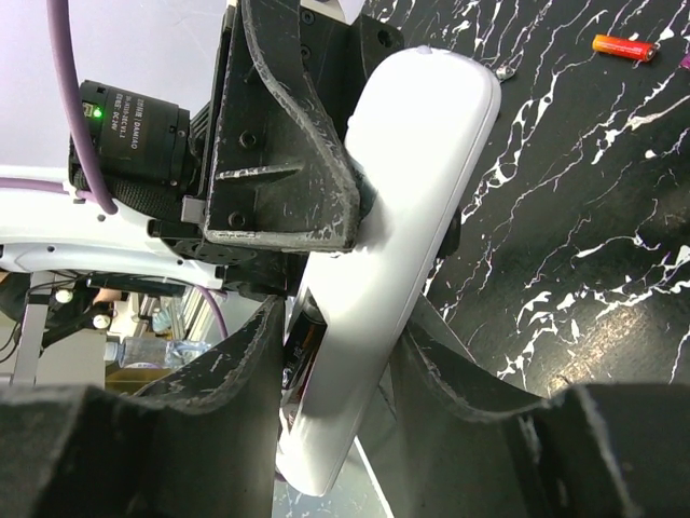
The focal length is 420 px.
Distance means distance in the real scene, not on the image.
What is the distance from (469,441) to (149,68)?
66.5 cm

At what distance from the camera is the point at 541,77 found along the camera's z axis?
0.349 m

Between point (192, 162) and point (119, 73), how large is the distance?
46.5cm

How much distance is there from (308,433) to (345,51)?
151 mm

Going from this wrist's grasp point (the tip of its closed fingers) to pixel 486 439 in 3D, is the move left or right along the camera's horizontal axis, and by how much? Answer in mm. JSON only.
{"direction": "right", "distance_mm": 25}

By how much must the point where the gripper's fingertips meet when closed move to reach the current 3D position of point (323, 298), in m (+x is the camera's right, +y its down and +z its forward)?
(-0.005, -0.009, -0.029)

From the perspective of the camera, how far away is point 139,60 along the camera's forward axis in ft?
1.891

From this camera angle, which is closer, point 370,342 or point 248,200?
point 370,342

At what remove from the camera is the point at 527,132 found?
0.351 meters

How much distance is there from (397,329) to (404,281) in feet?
0.050

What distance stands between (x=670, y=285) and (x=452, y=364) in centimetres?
23.1

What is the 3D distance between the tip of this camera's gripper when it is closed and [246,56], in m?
0.103

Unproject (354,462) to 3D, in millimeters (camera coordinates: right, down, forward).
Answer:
(5, 211, 447)

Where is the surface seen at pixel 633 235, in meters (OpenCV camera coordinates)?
(0.187, -0.018, 0.274)

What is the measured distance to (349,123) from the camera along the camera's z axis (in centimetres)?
11.8

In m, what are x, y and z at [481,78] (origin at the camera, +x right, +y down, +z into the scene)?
(0.028, -0.039, 0.089)

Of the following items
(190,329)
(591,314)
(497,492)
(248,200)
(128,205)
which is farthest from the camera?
(190,329)

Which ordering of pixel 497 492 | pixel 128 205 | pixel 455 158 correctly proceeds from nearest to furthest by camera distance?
pixel 497 492 < pixel 455 158 < pixel 128 205

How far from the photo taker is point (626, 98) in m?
0.292

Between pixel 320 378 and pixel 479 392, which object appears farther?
pixel 320 378

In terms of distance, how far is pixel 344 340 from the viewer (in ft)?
0.375

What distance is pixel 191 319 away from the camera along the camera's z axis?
966mm

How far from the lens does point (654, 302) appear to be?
0.847 feet

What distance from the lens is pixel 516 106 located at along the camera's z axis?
0.364m

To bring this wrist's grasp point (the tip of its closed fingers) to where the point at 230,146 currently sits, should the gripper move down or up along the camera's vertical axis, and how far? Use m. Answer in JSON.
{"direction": "up", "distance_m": 0.062}

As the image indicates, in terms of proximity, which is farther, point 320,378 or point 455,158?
point 320,378

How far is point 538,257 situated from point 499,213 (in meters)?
0.055
